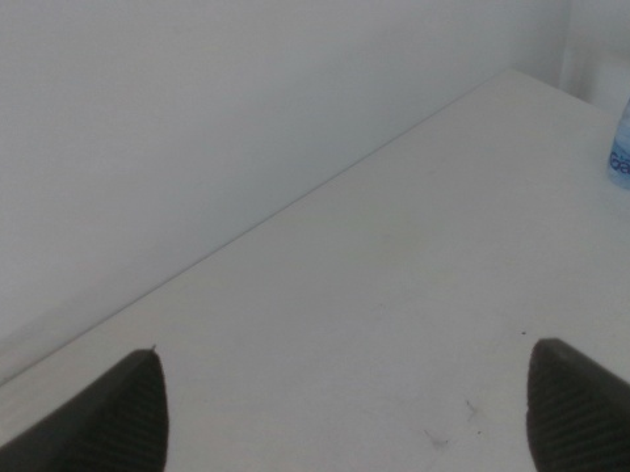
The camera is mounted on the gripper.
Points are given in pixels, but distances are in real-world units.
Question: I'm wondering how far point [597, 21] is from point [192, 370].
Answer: 78.5 cm

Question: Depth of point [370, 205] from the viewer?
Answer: 79.3 cm

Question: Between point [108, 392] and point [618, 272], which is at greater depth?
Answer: Point [618, 272]

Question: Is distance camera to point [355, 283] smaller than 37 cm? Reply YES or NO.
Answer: NO

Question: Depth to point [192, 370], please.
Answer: 66.4 cm

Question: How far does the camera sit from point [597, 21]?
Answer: 91.0 cm

